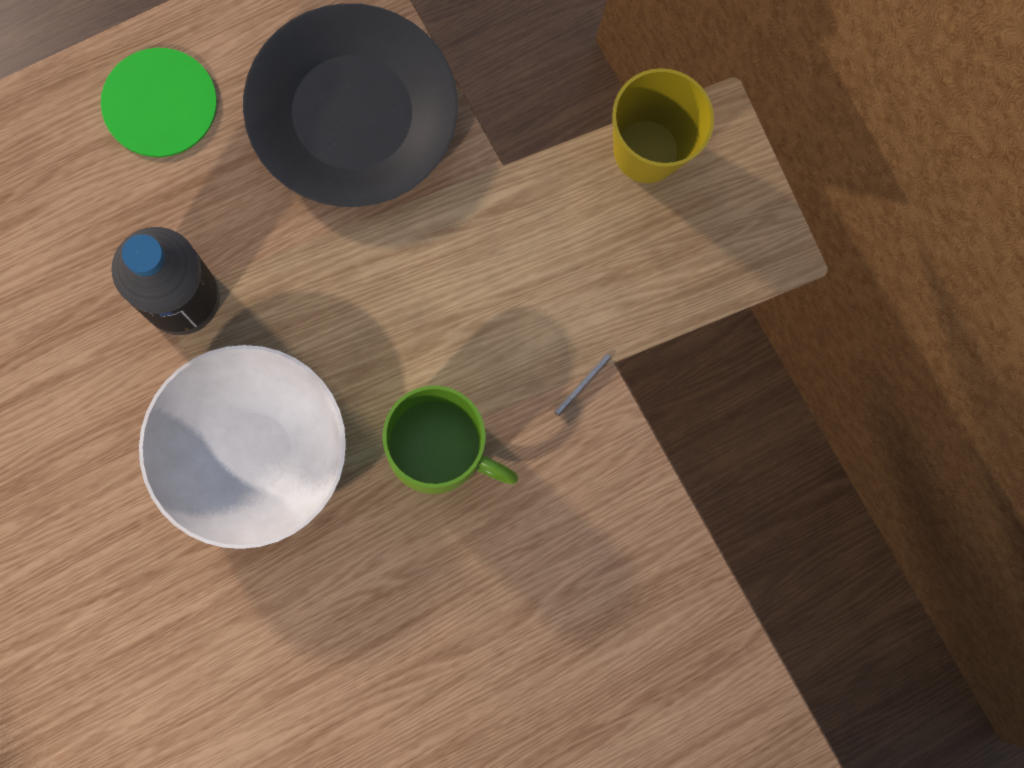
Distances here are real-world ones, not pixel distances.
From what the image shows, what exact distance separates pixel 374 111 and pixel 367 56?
0.175 feet

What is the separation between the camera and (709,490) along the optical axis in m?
1.797

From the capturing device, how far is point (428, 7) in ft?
6.185

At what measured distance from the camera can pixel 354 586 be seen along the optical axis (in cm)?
108.8

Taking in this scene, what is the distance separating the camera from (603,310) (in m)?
1.139

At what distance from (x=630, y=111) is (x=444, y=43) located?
0.814m

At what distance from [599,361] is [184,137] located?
426 millimetres

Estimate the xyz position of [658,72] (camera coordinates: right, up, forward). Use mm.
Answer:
(127, 269, 1087)

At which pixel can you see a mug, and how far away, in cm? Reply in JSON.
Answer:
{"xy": [438, 441], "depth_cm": 110.8}

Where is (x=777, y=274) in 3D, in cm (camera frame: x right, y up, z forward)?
(24.4, 10.0, 115.4)

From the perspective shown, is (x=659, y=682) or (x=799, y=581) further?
(x=799, y=581)

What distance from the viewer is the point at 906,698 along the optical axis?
1768 mm

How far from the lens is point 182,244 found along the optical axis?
1.010m

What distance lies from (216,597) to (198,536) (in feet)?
0.243

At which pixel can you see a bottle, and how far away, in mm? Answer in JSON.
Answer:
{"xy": [165, 280], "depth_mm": 992}

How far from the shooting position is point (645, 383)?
1.816 metres

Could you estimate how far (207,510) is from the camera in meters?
1.073

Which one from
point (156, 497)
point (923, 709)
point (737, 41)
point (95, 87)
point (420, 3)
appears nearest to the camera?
point (156, 497)
